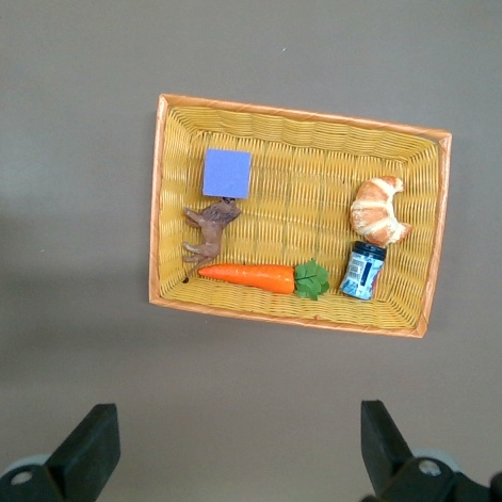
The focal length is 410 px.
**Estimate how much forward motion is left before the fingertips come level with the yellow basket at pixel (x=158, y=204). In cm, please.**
39.2 centimeters

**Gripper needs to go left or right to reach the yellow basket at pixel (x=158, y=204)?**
left

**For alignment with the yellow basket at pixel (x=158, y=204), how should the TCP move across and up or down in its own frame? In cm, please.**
13.1 centimeters to the left, 8.5 centimeters up

